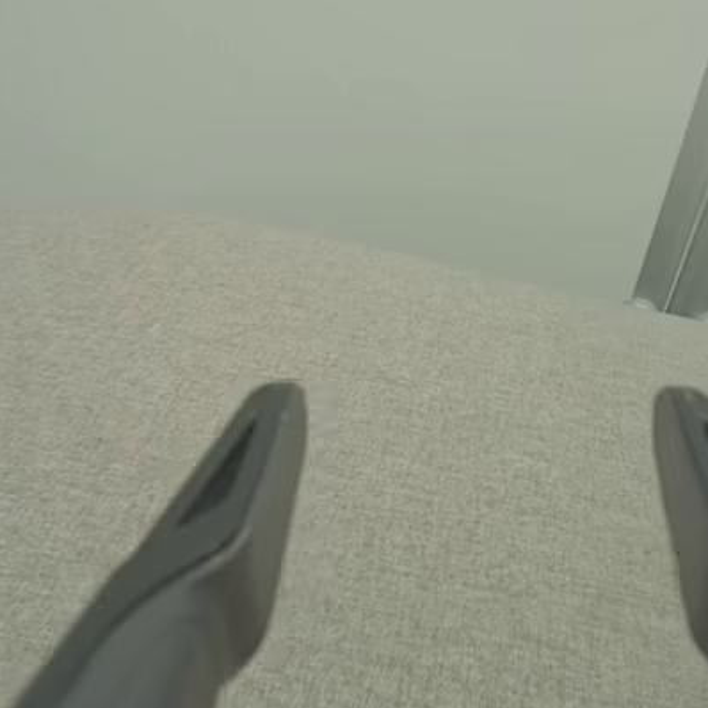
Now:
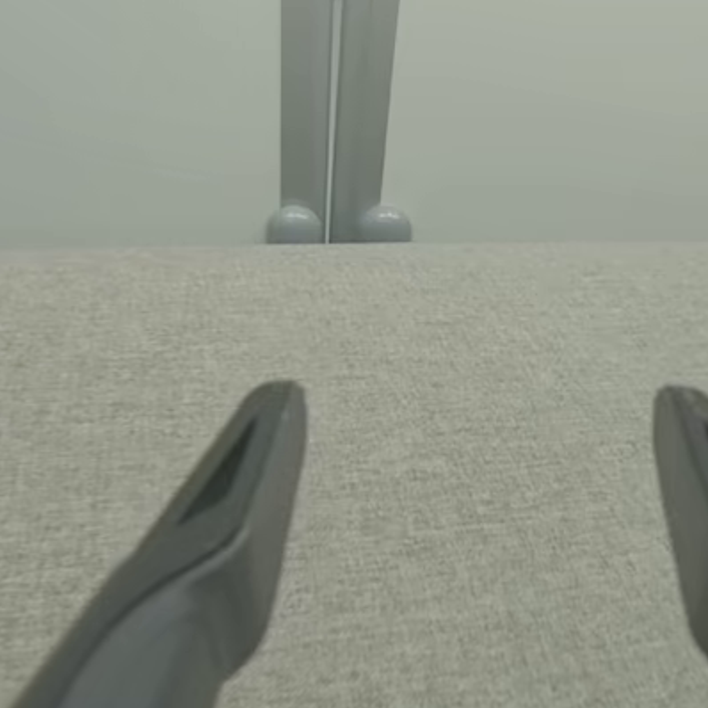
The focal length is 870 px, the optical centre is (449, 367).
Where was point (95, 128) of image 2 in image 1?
[518, 213]
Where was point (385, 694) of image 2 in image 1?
out of view
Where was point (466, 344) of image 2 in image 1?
out of view
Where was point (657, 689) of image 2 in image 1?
out of view
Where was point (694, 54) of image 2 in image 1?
out of view
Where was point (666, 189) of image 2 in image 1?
out of view
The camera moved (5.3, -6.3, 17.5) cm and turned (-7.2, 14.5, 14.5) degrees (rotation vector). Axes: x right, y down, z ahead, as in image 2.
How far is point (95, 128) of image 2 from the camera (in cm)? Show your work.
In image 1: (518, 213)
Lens distortion: small
Without the rotation = (518, 213) rotated by (7.2, -14.5, -14.5) degrees = (239, 109)
Parallax in x = 239 − 95 = 144 px
Pixels from centre = 239 − 449 = -210 px
Depth = (focal length × move right − pixels from centre × move ahead) ÷ parallax = (870 × 5.3 − (-210) × 17.5) ÷ 144 = (4611 − (-3675)) ÷ 144 = 8286 ÷ 144 = 57.5 cm
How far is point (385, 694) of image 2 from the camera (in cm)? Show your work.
In image 1: out of view, so can't triangulate
Depth by eye ≈ 16.5 cm
